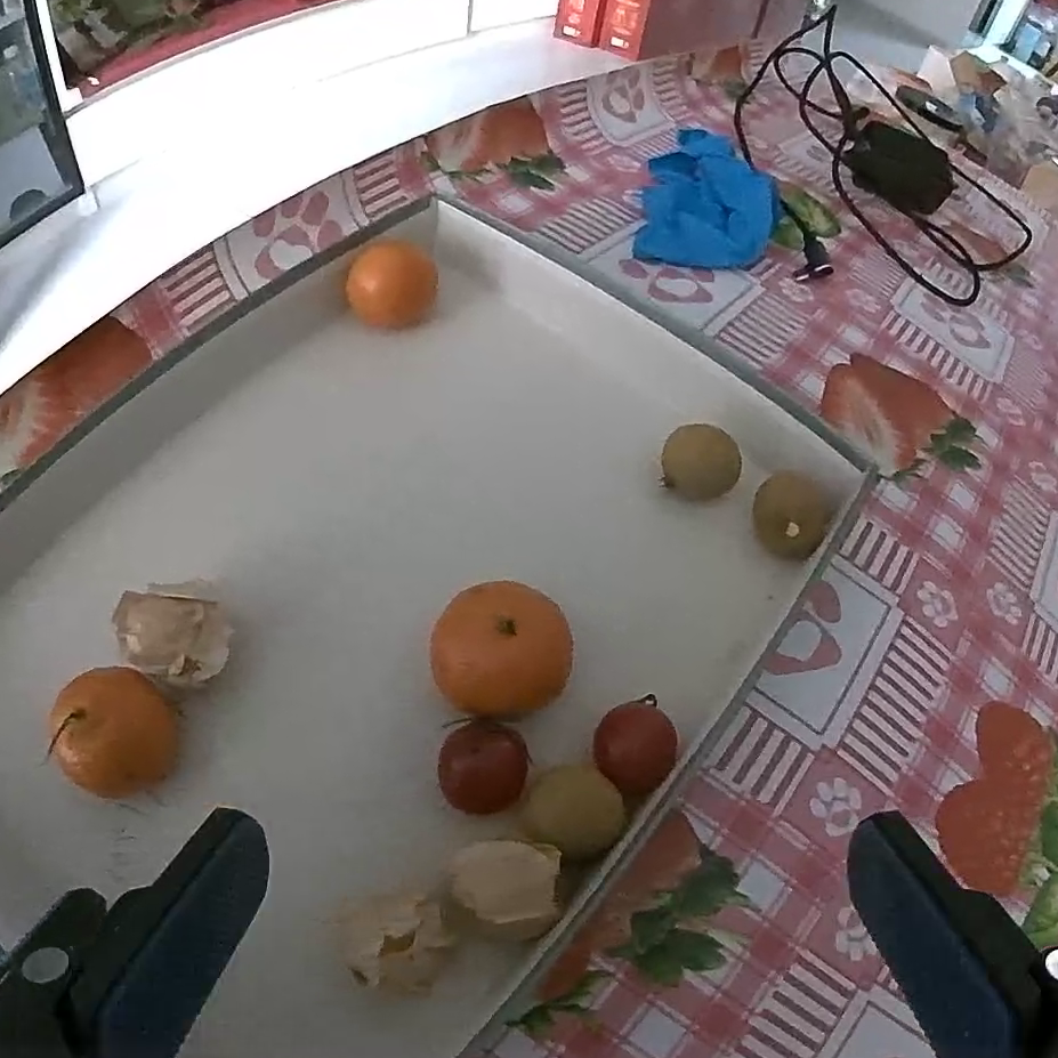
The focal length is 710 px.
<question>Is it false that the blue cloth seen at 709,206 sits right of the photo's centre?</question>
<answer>No.</answer>
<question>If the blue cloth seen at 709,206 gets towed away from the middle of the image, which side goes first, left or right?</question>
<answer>Right.</answer>
